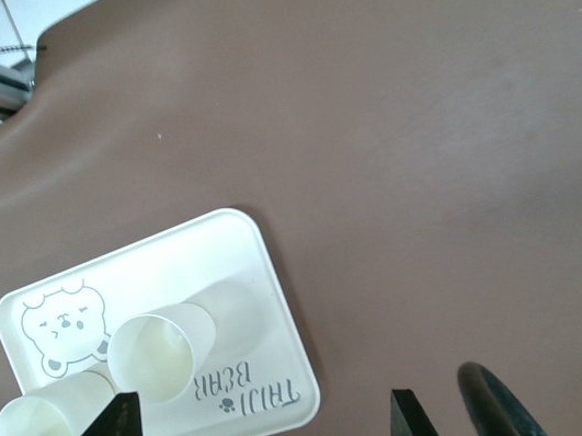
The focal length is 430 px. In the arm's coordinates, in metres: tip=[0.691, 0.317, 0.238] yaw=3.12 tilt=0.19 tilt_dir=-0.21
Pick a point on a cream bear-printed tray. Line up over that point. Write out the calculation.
Cream bear-printed tray: pixel (254, 389)
Where the gripper would land: (327, 285)
Error right in the image ≈ -0.073 m
Error up in the image ≈ -0.105 m
Image right, in the arm's axes = (cos(yaw), sin(yaw)) = (cos(3.12), sin(3.12)) = (-1.000, 0.022)
Image up, in the arm's axes = (-sin(yaw), cos(yaw)) = (-0.022, -1.000)
Move = error right × image right + error up × image up = -0.073 × (-1.000, 0.022) + (-0.105) × (-0.022, -1.000) = (0.075, 0.103) m
New position = tip + move = (0.691, 0.317) + (0.075, 0.103) = (0.766, 0.420) m
Distance to move = √(0.075² + 0.103²) = 0.127 m
Lined up already (within 0.02 m)? 0.127 ≥ 0.02, so no
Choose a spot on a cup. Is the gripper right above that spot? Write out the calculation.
Cup: pixel (50, 416)
Where the gripper would land: (327, 285)
Error right in the image ≈ -0.238 m
Error up in the image ≈ -0.107 m
Image right, in the arm's axes = (cos(yaw), sin(yaw)) = (cos(3.12), sin(3.12)) = (-1.000, 0.022)
Image up, in the arm's axes = (-sin(yaw), cos(yaw)) = (-0.022, -1.000)
Move = error right × image right + error up × image up = -0.238 × (-1.000, 0.022) + (-0.107) × (-0.022, -1.000) = (0.240, 0.102) m
New position = tip + move = (0.691, 0.317) + (0.240, 0.102) = (0.931, 0.419) m
Distance to move = √(0.240² + 0.102²) = 0.261 m
Lined up (within 0.02 m)? 0.261 ≥ 0.02, so no
